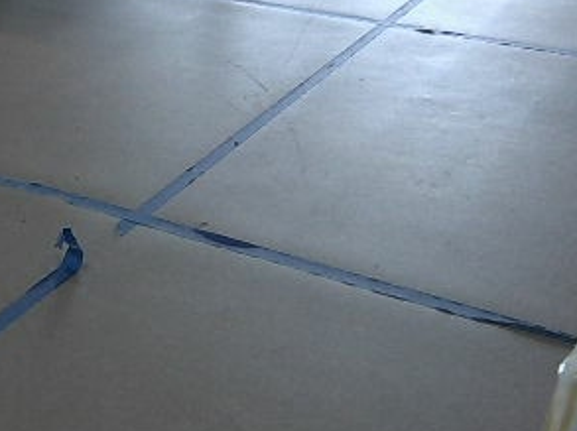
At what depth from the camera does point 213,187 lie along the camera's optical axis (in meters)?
0.55

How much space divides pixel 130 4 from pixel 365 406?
0.58m

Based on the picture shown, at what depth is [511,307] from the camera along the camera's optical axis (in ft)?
1.47

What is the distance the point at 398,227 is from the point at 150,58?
1.033ft

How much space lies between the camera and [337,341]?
420mm

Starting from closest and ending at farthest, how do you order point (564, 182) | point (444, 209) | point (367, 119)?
point (444, 209) < point (564, 182) < point (367, 119)

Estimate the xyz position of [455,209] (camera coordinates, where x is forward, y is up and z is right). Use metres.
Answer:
(0.536, 0.003, 0.097)

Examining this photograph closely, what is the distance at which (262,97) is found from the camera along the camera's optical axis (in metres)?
0.67

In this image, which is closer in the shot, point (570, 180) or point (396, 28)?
point (570, 180)

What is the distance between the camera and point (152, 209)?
522 millimetres

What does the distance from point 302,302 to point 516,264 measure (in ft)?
0.39

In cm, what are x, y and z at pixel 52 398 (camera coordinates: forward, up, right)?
(37.8, -7.6, -9.8)

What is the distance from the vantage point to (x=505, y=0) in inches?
35.95

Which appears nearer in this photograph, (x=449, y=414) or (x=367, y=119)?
(x=449, y=414)

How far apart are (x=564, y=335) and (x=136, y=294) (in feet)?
0.66

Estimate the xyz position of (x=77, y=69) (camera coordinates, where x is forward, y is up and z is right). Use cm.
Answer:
(71.3, 11.5, -16.6)

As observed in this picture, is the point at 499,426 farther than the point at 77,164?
No

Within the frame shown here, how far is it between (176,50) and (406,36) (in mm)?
204

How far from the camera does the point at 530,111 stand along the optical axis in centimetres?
66.8

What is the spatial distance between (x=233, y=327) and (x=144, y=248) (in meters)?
0.08

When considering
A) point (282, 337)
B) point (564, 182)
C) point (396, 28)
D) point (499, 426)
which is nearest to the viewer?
point (499, 426)

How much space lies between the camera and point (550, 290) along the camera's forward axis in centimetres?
46.5

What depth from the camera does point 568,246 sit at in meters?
0.50
